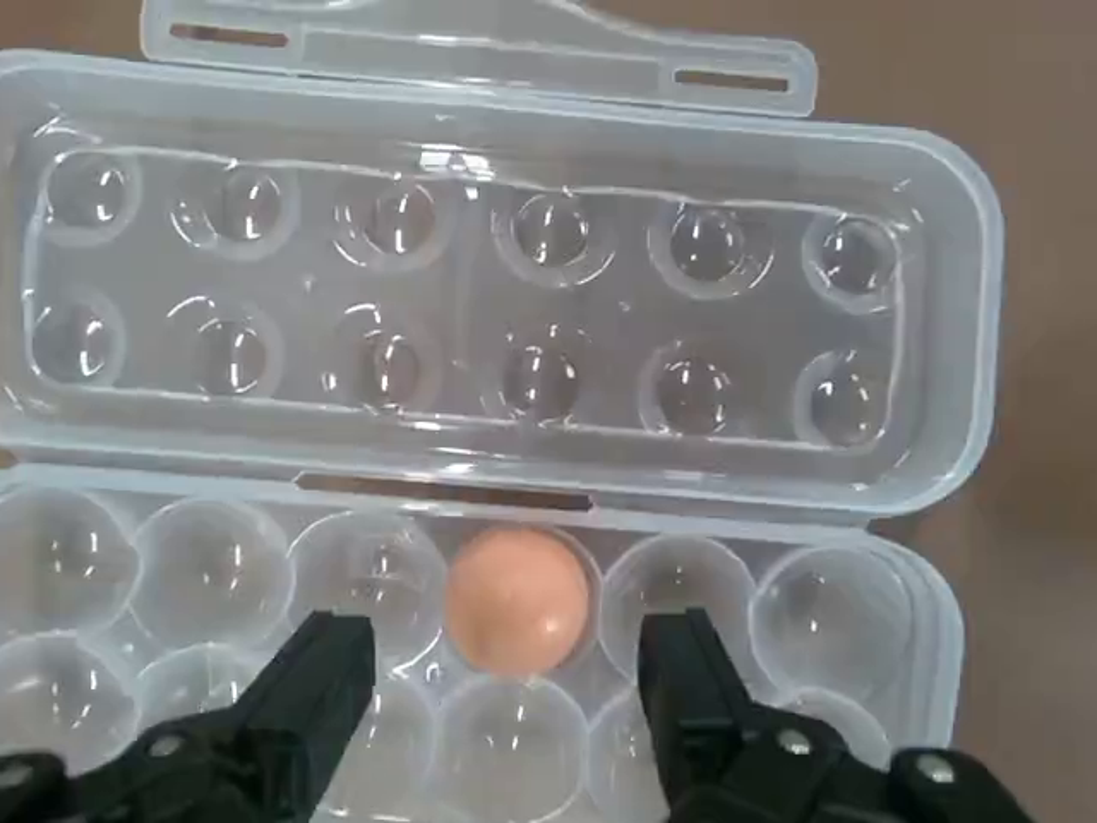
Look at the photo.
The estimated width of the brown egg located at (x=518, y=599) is 4.0 centimetres.
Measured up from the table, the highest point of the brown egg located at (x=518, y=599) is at 3.4 centimetres.
